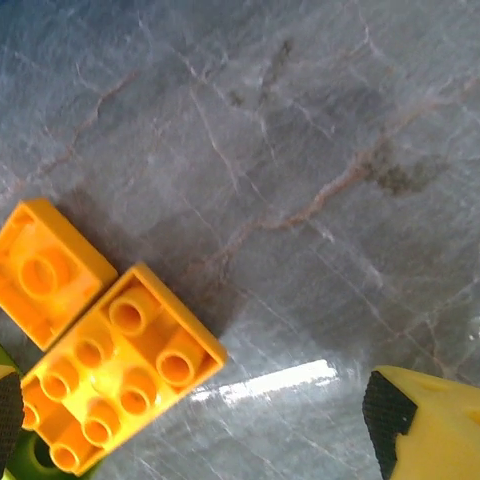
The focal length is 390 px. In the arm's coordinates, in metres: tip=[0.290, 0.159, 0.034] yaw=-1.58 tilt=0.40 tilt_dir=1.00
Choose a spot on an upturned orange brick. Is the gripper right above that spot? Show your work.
Upturned orange brick: at (118, 365)
Where the gripper would land: (193, 381)
Offset right in the image ≈ -0.019 m
Offset up in the image ≈ 0.001 m
Image right, in the arm's axes = (cos(yaw), sin(yaw)) = (cos(-1.58), sin(-1.58)) = (-0.009, -1.000)
Image up, in the arm's axes = (-sin(yaw), cos(yaw)) = (1.000, -0.009)
Move = offset right · image right + offset up · image up = -0.019 · (-0.009, -1.000) + 0.001 · (1.000, -0.009) = (0.001, 0.019) m
Goal = tip + move = (0.290, 0.159) + (0.001, 0.019) = (0.291, 0.178) m
Distance to move = √(0.001² + 0.019²) = 0.019 m
Lined up (within 0.02 m)? 0.019 < 0.02, so yes
